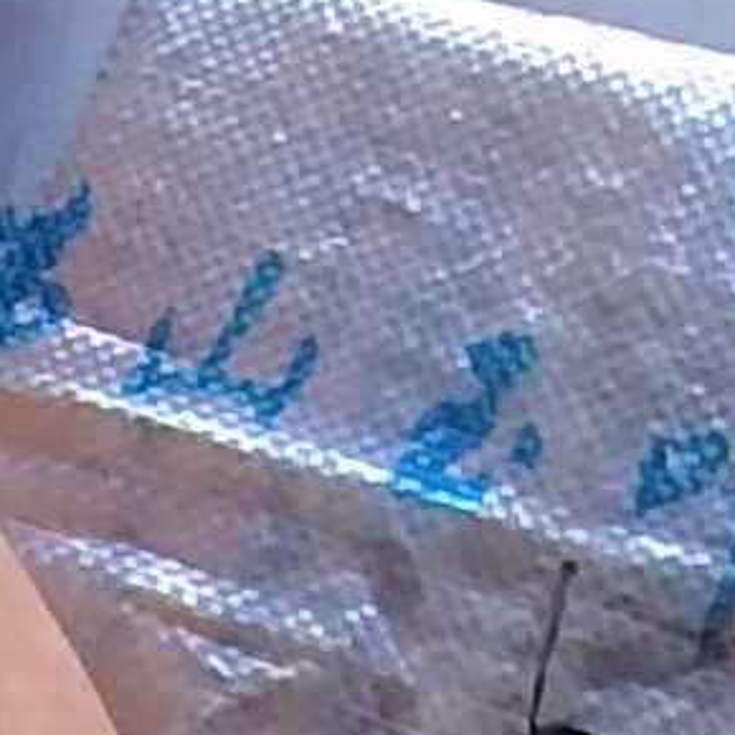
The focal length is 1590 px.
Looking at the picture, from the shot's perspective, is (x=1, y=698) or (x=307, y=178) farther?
(x=307, y=178)

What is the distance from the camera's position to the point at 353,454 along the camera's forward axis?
336 millimetres

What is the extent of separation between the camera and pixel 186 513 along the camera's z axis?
328 mm

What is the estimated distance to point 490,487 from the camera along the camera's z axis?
0.335 m

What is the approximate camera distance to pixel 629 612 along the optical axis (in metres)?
0.324

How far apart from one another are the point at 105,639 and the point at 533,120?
0.502 feet

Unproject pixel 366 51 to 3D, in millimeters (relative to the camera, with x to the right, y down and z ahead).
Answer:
(-1, -72, 380)

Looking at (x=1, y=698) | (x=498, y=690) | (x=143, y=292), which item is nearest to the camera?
(x=1, y=698)

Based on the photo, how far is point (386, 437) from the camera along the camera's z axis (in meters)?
0.339

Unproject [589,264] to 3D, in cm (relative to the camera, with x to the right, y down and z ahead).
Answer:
(4.7, -2.2, 35.9)

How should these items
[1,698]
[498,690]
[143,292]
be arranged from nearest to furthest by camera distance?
[1,698]
[498,690]
[143,292]

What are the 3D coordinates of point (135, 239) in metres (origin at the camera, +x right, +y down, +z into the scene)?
(-0.051, -0.028, 0.354)

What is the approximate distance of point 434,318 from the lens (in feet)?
1.156

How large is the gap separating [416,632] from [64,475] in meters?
0.081

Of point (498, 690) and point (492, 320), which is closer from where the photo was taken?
point (498, 690)

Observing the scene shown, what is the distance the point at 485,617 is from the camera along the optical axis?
324 millimetres

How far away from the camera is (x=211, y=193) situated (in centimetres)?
36.1

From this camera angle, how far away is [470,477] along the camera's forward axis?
0.336 m

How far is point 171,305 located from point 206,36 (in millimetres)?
69

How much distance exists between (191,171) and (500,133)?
0.230 ft

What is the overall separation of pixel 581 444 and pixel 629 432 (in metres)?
0.010

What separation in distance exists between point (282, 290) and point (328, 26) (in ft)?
0.227

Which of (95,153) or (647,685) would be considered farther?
(95,153)
